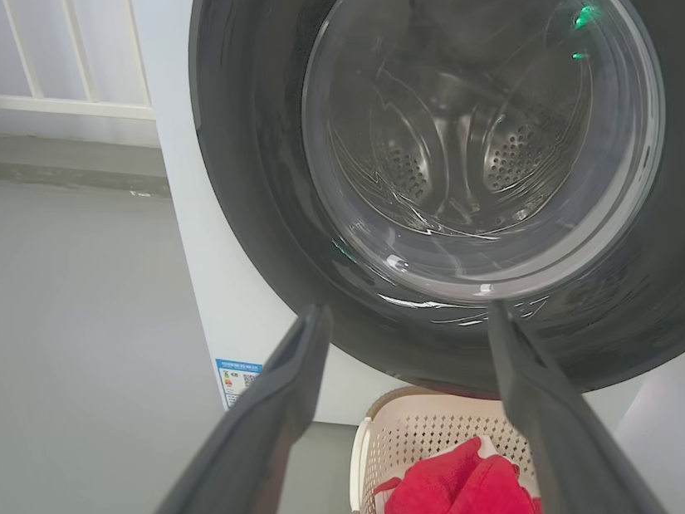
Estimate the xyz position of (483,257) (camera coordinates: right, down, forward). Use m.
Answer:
(0.168, 0.000, 0.461)

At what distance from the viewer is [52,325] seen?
91.6 cm

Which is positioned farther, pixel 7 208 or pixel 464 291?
pixel 7 208

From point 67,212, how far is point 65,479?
989 millimetres

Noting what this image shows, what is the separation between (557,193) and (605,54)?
0.140 metres

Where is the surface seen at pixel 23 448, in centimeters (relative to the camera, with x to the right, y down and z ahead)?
(-48.3, 29.3, 66.1)

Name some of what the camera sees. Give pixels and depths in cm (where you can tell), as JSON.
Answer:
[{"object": "white railing", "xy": [19, 101], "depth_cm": 147.0}, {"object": "perforated steel drum", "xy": [459, 159], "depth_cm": 43.7}, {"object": "glass window", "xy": [343, 207]}]

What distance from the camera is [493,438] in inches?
21.81

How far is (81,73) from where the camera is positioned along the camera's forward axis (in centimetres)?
136.2

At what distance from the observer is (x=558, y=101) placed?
14.92 inches

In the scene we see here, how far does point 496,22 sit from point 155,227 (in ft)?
3.781

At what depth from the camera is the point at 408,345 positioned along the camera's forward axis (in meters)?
0.466

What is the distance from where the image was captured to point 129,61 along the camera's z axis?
130.2cm

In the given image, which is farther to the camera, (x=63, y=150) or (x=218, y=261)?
(x=63, y=150)

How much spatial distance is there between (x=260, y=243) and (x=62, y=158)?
134.0 cm

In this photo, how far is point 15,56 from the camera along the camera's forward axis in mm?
1386

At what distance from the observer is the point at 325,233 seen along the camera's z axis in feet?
1.496
